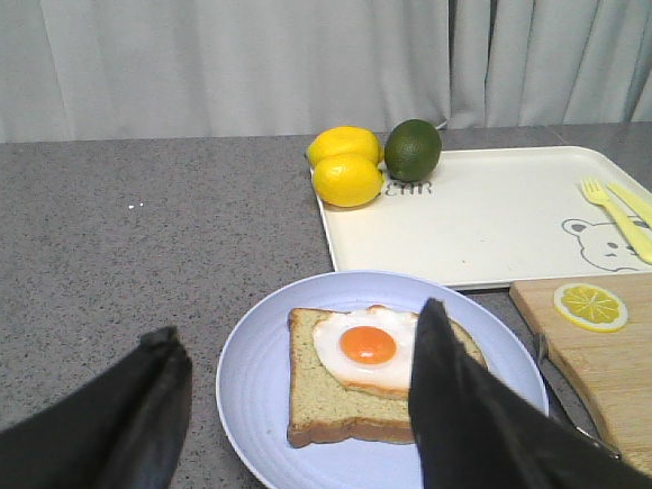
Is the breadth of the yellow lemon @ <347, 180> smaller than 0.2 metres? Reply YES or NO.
YES
